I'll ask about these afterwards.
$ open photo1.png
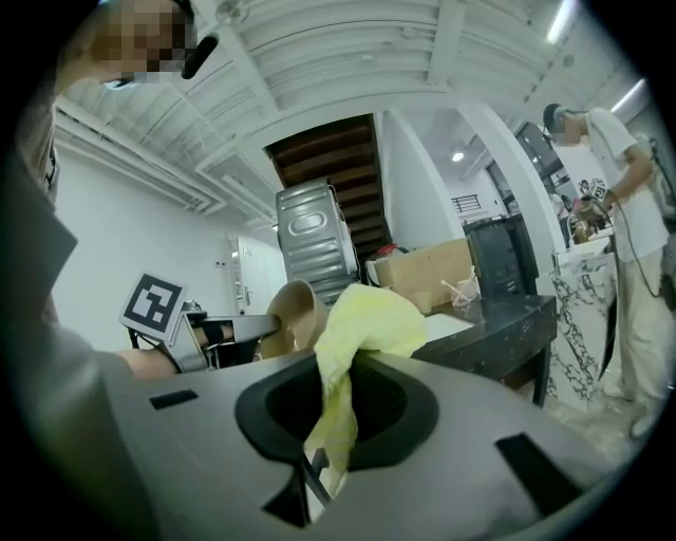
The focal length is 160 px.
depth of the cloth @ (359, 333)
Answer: 0.10 meters
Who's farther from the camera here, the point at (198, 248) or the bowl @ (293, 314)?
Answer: the point at (198, 248)
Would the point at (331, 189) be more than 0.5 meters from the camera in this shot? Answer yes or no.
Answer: yes
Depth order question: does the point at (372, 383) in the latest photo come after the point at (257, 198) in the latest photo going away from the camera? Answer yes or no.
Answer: no
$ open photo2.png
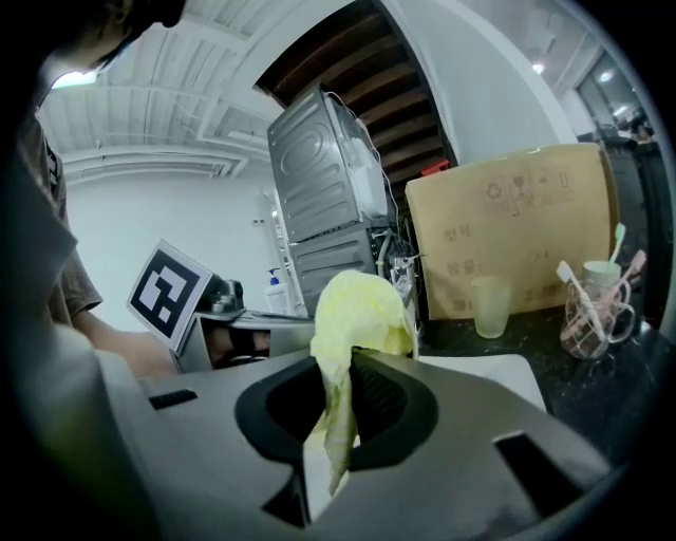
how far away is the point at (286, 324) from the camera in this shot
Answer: 0.13 meters
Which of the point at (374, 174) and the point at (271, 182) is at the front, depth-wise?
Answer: the point at (374, 174)
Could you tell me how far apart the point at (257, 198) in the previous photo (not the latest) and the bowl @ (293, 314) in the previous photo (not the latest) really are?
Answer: 2.44 meters
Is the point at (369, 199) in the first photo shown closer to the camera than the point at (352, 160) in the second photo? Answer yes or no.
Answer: no
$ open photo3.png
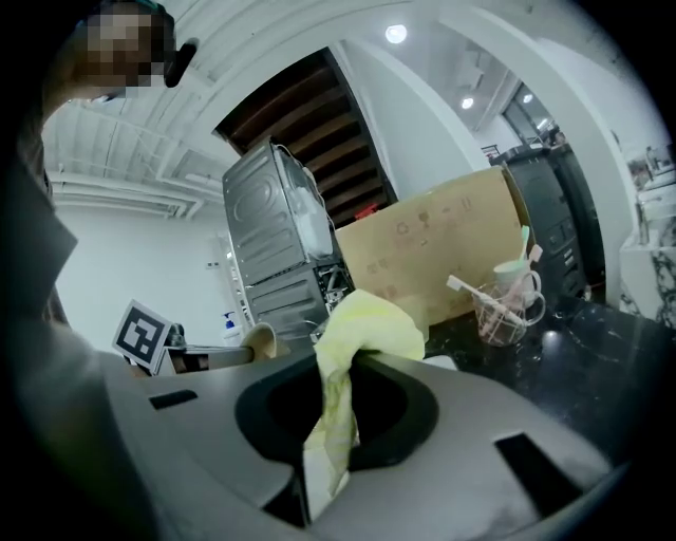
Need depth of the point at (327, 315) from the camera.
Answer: 0.72 meters
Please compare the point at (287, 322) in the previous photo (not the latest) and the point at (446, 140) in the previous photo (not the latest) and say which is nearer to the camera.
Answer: the point at (287, 322) in the previous photo (not the latest)
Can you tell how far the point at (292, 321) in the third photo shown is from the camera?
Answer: 0.79 meters
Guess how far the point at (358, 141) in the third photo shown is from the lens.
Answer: 1.42 meters
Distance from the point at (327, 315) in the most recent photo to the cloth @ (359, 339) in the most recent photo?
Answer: 0.66 meters
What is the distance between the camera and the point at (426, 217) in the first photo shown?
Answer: 1.33 meters
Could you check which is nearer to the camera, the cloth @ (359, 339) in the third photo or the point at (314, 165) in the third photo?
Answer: the cloth @ (359, 339) in the third photo
